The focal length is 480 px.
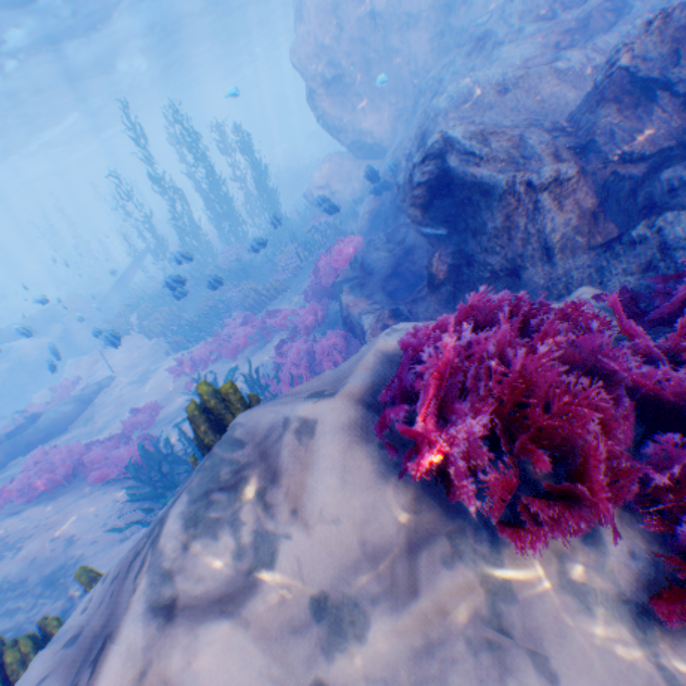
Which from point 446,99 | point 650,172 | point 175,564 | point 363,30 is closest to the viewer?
point 175,564

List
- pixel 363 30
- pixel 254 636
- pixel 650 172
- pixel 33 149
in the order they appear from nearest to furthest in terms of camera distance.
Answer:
pixel 254 636 < pixel 650 172 < pixel 363 30 < pixel 33 149

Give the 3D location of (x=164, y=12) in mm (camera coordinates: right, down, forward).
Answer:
(-9190, -16994, 23239)

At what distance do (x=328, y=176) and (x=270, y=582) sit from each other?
18773mm

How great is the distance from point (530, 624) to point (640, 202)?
511cm

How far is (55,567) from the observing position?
793 centimetres

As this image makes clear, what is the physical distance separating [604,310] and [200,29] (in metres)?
33.4

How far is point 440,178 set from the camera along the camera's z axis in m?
6.51

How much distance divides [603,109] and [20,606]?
36.0 ft

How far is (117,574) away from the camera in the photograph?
2.86m

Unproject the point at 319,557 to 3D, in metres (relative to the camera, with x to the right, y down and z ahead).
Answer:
(-0.12, 0.99, 2.26)

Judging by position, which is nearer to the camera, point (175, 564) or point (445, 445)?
point (445, 445)

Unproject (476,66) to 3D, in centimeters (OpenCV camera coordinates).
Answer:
(316, -664, 1145)

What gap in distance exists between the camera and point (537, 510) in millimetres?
2188

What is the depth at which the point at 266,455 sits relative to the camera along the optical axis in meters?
2.74

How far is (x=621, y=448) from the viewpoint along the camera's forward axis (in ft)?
7.87

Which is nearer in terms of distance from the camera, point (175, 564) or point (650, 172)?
point (175, 564)

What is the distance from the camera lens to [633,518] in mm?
2561

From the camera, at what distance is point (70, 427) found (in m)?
14.3

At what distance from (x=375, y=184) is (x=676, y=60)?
7974mm

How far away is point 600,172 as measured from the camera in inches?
238

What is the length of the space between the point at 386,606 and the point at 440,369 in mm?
1075
